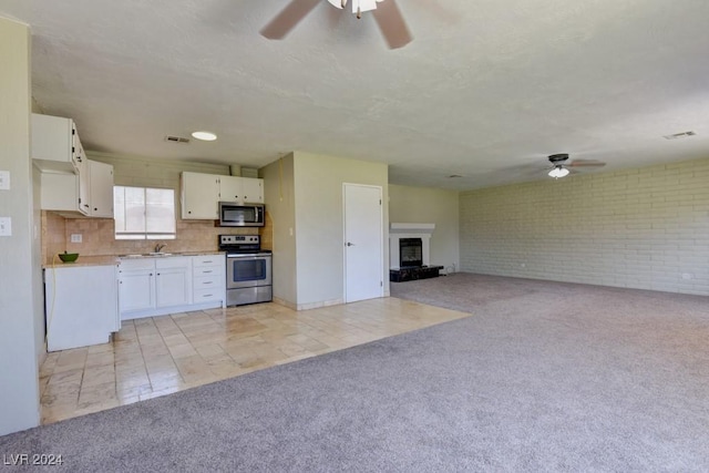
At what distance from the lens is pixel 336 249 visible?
17.0 feet

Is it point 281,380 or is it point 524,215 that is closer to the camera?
point 281,380

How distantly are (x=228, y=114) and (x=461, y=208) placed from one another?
765 centimetres

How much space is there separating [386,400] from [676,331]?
365 cm

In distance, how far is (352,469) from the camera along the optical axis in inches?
62.7

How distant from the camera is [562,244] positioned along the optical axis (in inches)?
294

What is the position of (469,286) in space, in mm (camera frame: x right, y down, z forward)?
(2411, 1048, 6969)

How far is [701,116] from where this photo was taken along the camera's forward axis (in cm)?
352

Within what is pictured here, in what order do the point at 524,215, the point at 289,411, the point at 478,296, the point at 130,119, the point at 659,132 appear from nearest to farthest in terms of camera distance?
the point at 289,411 → the point at 130,119 → the point at 659,132 → the point at 478,296 → the point at 524,215

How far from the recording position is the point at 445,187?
8766 mm

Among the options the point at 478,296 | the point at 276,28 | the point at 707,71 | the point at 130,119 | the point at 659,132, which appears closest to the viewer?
the point at 276,28

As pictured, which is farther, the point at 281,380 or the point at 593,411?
the point at 281,380

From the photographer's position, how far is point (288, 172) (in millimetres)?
4941

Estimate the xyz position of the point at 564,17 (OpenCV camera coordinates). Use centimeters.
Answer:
(118, -124, 187)

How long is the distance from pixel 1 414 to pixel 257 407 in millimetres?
1404

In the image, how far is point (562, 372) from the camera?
8.70 ft

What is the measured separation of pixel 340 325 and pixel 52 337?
2895 mm

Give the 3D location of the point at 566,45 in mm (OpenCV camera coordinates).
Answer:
(1374, -1234, 2146)

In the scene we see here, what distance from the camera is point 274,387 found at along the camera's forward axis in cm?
245

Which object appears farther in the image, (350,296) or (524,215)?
(524,215)

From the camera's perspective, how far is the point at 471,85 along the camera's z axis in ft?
8.93

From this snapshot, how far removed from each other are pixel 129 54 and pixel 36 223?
1.55m

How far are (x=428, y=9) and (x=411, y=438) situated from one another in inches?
90.6
